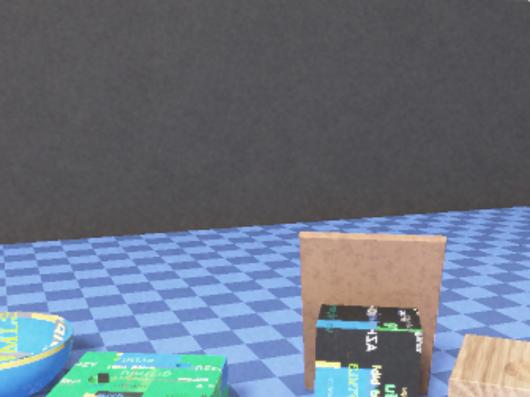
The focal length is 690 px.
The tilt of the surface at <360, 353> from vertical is 0 degrees.
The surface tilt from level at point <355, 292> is 66 degrees.
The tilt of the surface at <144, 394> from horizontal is 0 degrees.
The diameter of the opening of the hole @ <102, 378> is 0.5 inches.
